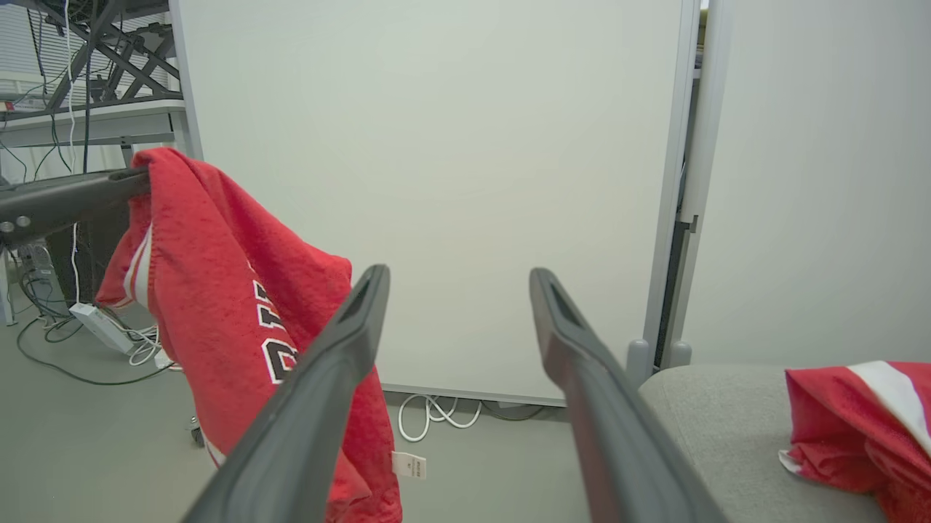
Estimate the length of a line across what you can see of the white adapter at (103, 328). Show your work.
Actual size ≈ 22.5 cm
Endpoints: (75, 304), (130, 351)
Apparent size = √((130 − 75)² + (351 − 304)²) = 72 px
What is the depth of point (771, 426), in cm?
34.1
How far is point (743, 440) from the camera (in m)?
0.33
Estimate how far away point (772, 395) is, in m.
0.39
